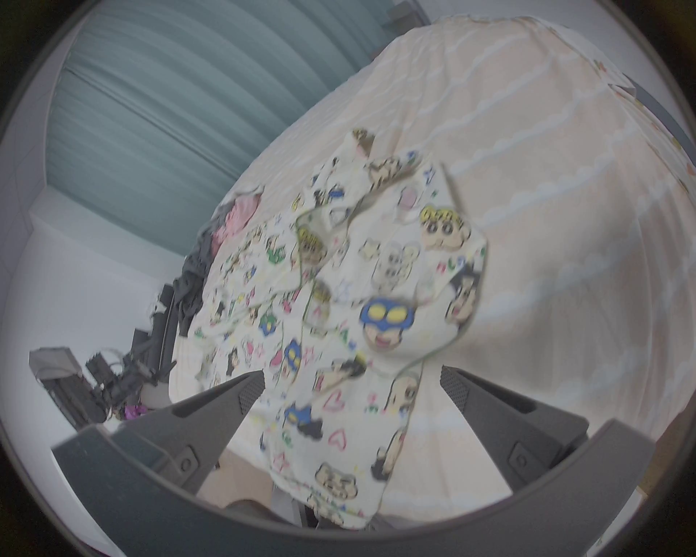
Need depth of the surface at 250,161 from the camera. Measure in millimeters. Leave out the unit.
1266

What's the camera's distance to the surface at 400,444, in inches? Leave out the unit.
4.6

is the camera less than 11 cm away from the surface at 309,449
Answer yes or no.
no

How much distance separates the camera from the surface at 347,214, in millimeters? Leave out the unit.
215

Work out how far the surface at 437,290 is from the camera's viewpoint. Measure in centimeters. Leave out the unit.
14.7

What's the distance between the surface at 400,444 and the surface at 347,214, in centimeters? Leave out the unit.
23.5

